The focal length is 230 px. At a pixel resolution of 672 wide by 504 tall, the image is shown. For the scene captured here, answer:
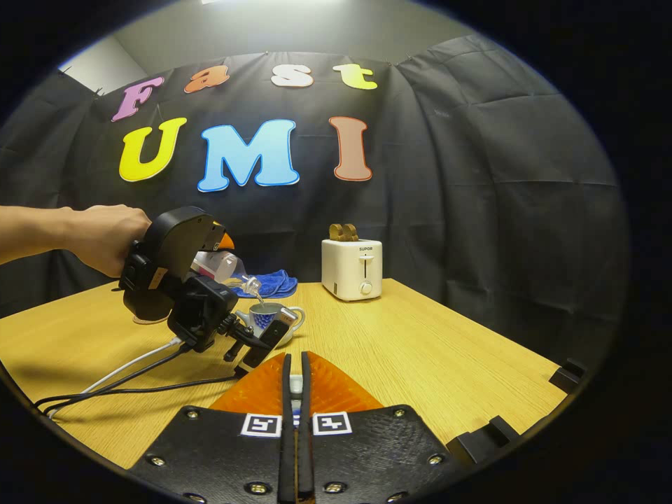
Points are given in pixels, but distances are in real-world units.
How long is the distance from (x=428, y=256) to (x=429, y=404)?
66.8 centimetres

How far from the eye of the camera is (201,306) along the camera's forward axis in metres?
0.172

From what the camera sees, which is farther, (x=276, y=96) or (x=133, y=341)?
(x=276, y=96)

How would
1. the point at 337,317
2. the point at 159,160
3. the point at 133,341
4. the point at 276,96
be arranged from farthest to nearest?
the point at 276,96 → the point at 159,160 → the point at 337,317 → the point at 133,341

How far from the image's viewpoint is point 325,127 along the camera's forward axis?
0.735 m

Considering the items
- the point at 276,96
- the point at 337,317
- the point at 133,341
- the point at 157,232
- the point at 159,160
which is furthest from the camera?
the point at 276,96

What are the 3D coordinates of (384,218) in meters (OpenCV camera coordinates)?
(0.187, -0.141, 0.825)

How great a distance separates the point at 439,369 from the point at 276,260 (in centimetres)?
62.7

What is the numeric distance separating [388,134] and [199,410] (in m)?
1.019

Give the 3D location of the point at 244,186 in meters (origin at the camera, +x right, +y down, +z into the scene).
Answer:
(-0.300, -0.256, 0.680)

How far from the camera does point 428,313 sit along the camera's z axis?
45.7 cm

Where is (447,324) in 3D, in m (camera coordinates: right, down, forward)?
(0.230, 0.157, 0.386)

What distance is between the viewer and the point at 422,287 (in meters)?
0.794

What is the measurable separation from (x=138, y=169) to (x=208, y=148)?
303 millimetres

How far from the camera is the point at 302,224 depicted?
29.43 inches

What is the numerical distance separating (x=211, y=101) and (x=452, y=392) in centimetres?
117.7

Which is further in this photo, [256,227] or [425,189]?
[425,189]

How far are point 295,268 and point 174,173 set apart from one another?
0.600 m

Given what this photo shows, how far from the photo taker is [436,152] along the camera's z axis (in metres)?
0.737

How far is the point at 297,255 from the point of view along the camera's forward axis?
0.755m

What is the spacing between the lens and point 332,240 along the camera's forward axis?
0.658 meters

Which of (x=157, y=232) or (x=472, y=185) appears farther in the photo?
(x=472, y=185)

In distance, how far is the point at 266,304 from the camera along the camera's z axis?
0.349 meters
